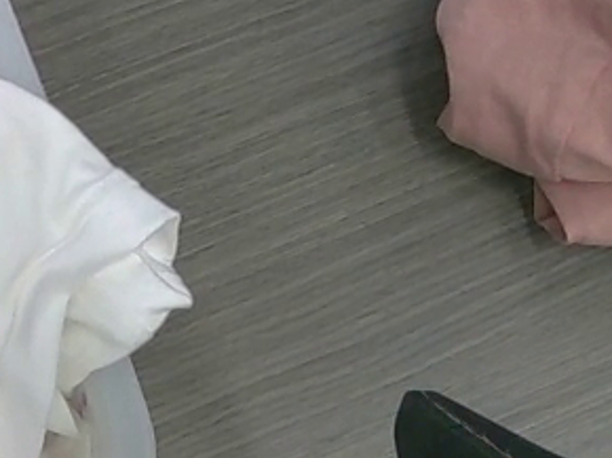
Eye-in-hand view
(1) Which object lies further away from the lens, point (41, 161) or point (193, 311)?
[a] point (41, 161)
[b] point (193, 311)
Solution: [b]
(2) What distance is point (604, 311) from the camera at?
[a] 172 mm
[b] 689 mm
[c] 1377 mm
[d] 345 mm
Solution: [d]
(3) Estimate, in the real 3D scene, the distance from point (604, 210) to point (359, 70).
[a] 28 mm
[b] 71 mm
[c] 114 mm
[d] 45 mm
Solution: [c]
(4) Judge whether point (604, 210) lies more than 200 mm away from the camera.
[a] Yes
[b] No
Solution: [a]
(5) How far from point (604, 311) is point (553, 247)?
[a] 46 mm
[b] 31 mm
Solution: [b]
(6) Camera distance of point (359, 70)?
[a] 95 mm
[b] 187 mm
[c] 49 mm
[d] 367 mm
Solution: [d]
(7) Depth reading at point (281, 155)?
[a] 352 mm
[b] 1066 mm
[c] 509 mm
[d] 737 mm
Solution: [a]
